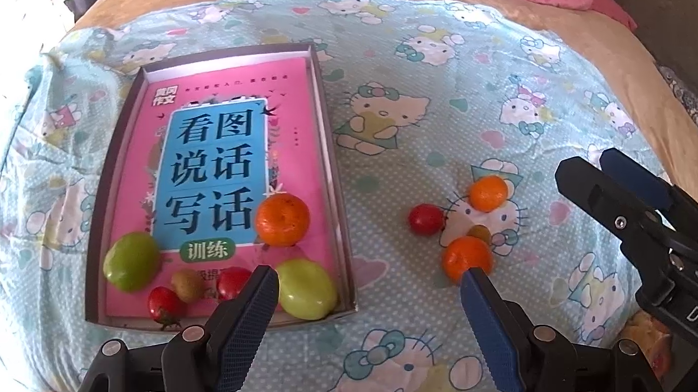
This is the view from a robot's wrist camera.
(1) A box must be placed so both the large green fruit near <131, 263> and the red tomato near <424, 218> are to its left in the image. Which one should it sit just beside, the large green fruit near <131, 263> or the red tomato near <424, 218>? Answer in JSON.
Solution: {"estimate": "the red tomato"}
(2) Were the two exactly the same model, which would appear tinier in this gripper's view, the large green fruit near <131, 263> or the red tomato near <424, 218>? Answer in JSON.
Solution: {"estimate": "the red tomato"}
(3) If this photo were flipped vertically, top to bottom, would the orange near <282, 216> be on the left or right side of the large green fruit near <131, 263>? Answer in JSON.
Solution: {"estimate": "right"}
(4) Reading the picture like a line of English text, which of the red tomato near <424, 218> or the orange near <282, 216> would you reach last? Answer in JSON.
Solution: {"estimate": "the red tomato"}
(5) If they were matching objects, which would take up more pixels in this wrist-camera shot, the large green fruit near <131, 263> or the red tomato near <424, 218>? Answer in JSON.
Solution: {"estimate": "the large green fruit"}
